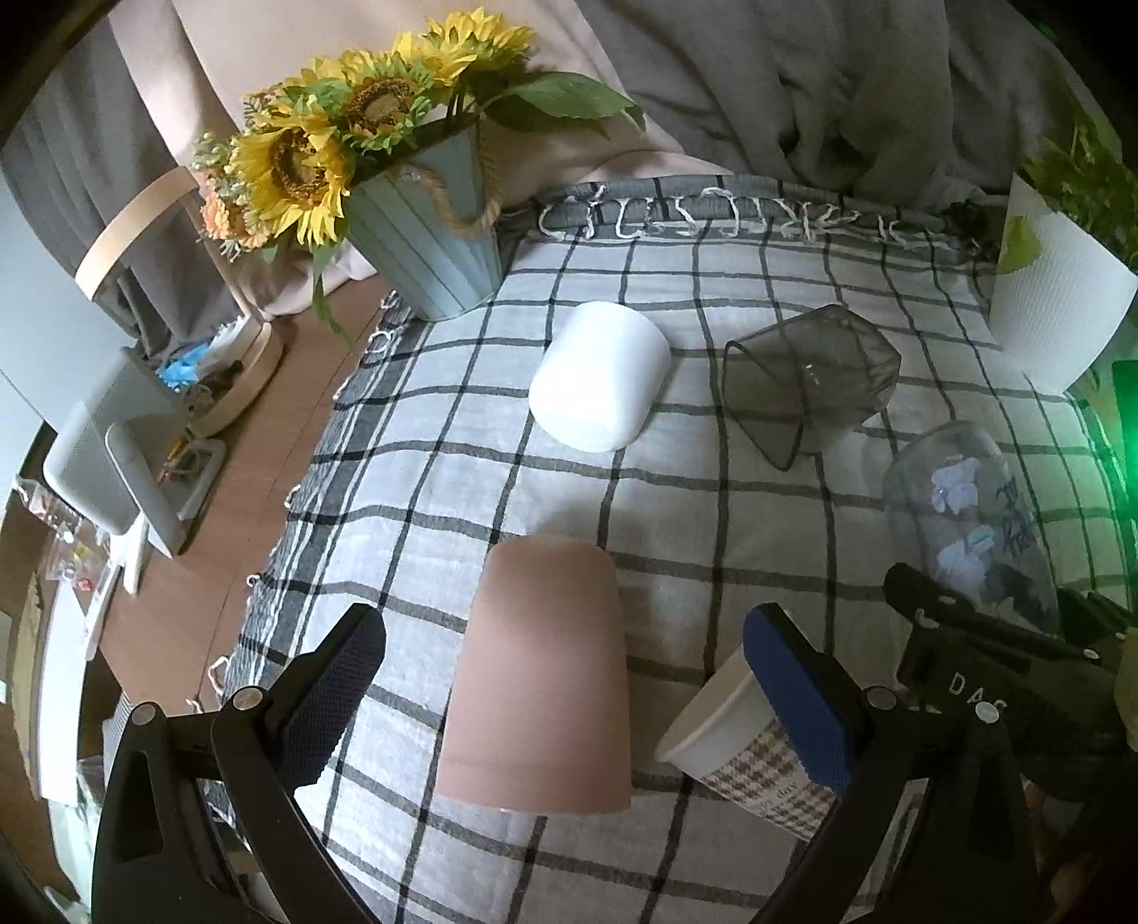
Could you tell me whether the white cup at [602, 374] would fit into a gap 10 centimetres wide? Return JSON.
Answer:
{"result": true}
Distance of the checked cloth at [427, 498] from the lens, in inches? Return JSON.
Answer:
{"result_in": 10.4}
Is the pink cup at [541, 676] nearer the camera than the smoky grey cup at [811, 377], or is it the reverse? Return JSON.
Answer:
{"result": "pink cup"}
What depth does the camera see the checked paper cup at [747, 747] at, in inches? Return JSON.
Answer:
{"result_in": 4.2}
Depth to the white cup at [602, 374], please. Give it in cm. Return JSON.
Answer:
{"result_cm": 21.4}
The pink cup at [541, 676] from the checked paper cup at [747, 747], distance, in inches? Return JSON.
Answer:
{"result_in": 2.8}
